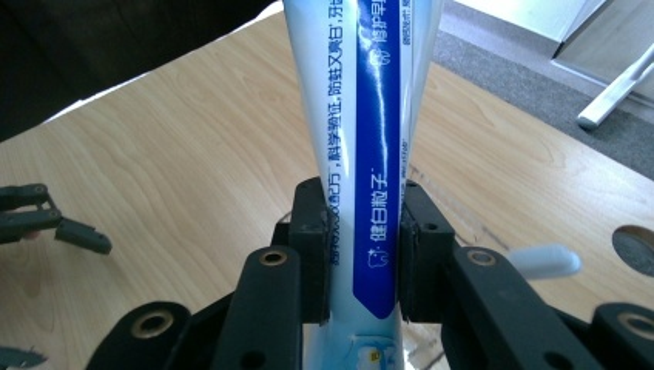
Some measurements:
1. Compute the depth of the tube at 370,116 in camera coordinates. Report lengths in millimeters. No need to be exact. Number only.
82
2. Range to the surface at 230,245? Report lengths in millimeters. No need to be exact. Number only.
309
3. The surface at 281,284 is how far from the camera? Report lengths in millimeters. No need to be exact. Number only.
63
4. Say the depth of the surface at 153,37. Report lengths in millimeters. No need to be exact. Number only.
1159
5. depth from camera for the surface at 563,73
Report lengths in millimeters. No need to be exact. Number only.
1353
